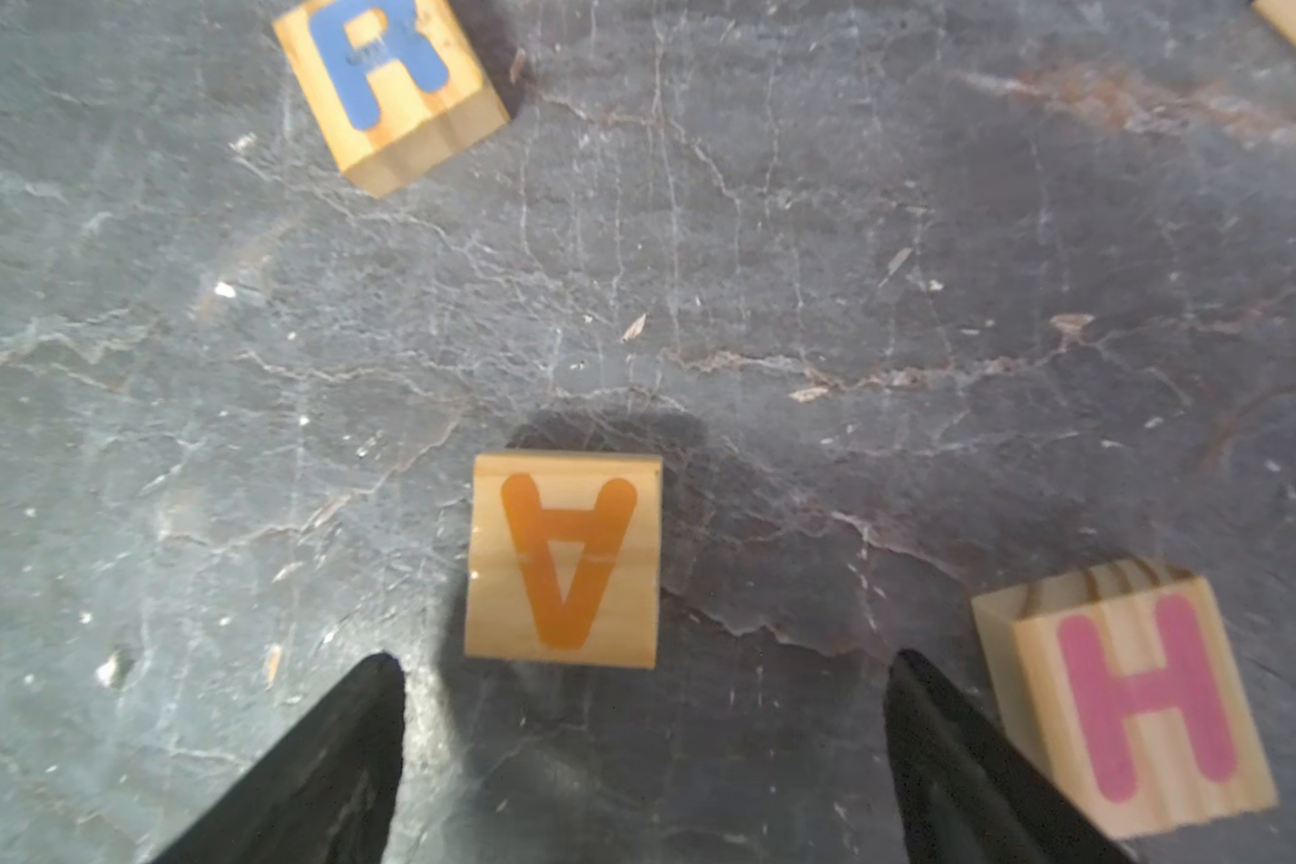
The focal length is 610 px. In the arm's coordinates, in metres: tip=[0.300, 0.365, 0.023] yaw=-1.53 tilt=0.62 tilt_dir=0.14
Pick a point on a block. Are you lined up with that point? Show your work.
Block: at (562, 560)
Going straight down, the gripper lands at: (654, 675)
Offset right in the picture ≈ -0.013 m
Offset up in the picture ≈ 0.021 m
Picture right, in the arm's axes = (cos(yaw), sin(yaw)) = (cos(-1.53), sin(-1.53)) = (0.041, -0.999)
Picture up, in the arm's axes = (-sin(yaw), cos(yaw)) = (0.999, 0.041)
Move = offset right × picture right + offset up × picture up = -0.013 × (0.041, -0.999) + 0.021 × (0.999, 0.041) = (0.020, 0.014) m
New position = tip + move = (0.300, 0.365) + (0.020, 0.014) = (0.320, 0.379) m
Distance to move = √(0.020² + 0.014²) = 0.024 m
Lined up (within 0.02 m)? 0.024 ≥ 0.02, so no
